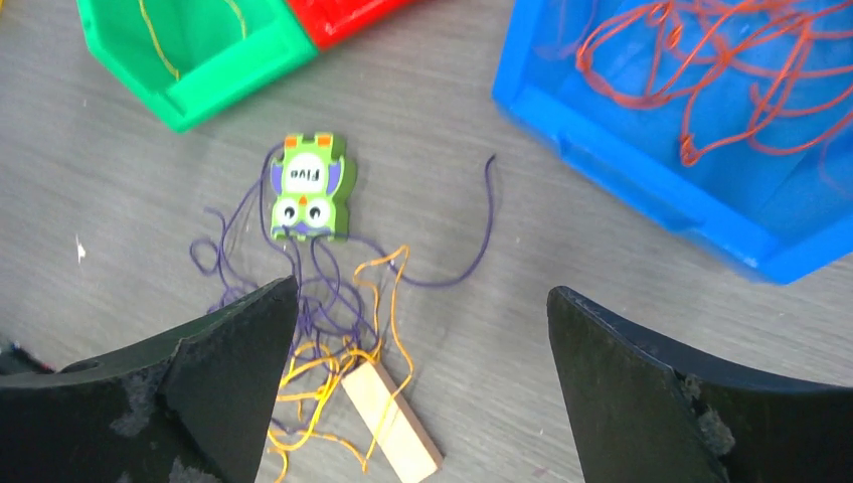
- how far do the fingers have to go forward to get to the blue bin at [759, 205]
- 2.9 in more.
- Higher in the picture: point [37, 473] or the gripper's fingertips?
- In the picture, the gripper's fingertips appear higher than point [37, 473].
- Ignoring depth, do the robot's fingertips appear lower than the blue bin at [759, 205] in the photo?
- Yes.
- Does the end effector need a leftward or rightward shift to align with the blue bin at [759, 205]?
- I'd say right.
